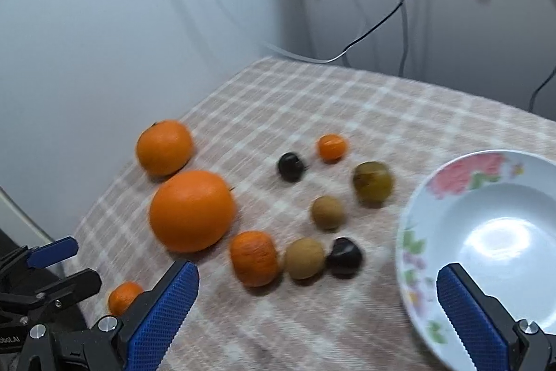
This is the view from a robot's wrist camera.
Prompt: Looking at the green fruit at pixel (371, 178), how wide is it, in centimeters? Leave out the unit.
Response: 3.2

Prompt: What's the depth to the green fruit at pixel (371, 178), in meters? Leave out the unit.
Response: 0.216

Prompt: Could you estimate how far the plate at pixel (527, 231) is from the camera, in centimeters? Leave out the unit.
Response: 17.2

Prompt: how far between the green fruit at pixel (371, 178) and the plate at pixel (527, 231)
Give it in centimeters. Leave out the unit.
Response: 13.2

